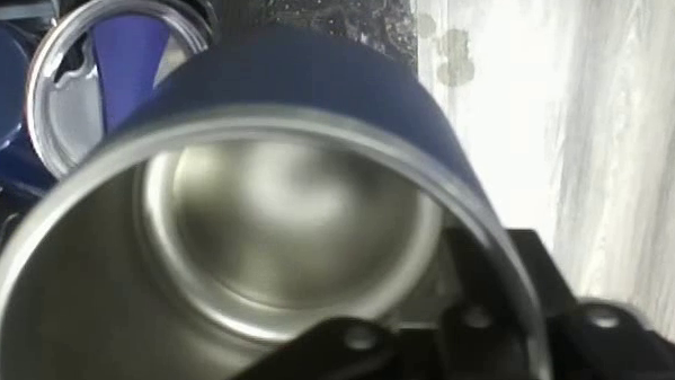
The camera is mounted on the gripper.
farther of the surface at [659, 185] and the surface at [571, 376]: The surface at [659, 185].
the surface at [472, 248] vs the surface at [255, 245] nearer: The surface at [472, 248].
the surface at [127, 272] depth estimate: 19.6 centimetres.
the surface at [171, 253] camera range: 21.0 centimetres.
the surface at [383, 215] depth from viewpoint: 22.5 centimetres.
